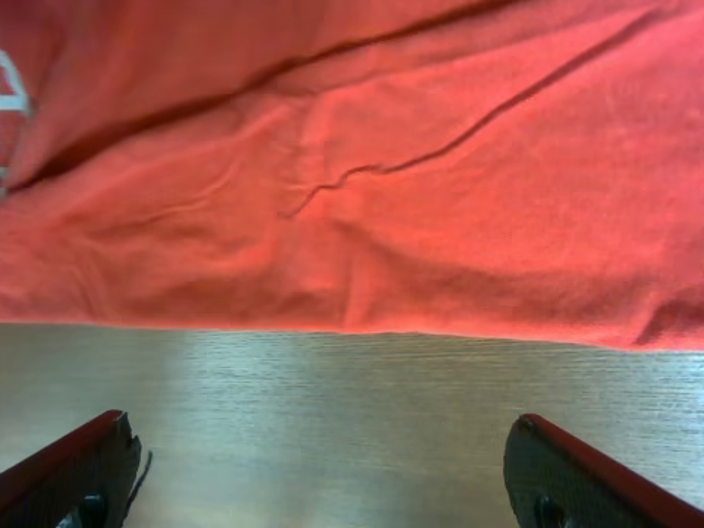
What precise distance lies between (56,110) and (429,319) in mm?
215

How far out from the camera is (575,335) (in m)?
0.205

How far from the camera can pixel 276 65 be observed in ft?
0.641

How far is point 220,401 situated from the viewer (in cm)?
30.0

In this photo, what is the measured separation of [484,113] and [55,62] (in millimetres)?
205

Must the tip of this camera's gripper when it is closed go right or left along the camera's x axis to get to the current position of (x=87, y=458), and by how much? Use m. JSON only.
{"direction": "left", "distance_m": 0.036}

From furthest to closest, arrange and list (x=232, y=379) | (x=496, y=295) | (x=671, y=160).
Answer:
(x=232, y=379), (x=496, y=295), (x=671, y=160)

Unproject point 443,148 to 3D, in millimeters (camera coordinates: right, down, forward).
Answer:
(36, -45, 190)

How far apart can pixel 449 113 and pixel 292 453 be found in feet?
0.738

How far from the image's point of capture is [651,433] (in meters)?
0.219

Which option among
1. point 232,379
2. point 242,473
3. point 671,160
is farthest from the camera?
point 242,473

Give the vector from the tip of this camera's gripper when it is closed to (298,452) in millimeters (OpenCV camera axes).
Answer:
(-27, 84, 203)

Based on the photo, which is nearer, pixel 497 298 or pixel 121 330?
pixel 497 298

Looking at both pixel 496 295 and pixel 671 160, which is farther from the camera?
pixel 496 295

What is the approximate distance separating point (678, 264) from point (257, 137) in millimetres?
174

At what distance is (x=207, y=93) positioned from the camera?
0.685ft

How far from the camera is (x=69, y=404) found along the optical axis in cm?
35.6

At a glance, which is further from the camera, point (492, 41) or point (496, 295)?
point (496, 295)

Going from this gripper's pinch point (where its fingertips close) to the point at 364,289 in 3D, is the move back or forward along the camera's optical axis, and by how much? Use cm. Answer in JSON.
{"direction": "forward", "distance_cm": 13.1}

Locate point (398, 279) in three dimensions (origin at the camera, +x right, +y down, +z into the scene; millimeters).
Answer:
(21, 7, 219)

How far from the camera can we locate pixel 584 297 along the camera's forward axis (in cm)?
19.7

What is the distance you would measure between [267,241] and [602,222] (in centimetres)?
14.2

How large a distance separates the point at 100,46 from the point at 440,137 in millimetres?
163

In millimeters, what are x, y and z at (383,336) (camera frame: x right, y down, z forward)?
(15, 36, 240)

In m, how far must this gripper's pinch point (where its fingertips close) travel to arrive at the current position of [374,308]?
0.135

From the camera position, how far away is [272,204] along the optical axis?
0.724 ft

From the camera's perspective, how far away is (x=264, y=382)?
0.919 feet
